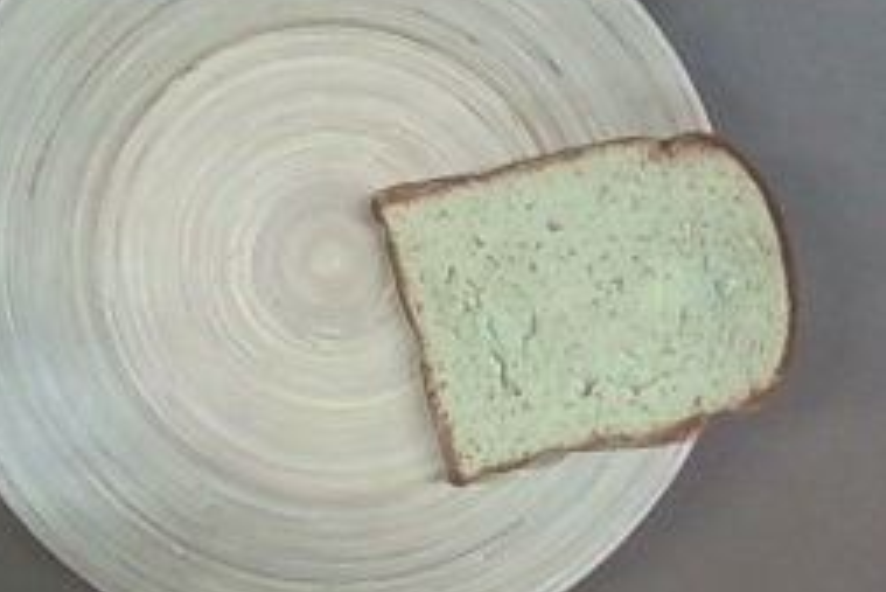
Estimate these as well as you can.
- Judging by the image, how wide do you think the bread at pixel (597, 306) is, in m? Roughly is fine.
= 0.14
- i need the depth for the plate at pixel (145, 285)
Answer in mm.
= 528
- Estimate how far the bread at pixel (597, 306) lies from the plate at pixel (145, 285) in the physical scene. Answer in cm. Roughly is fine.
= 18
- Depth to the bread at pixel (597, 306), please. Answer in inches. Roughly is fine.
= 19
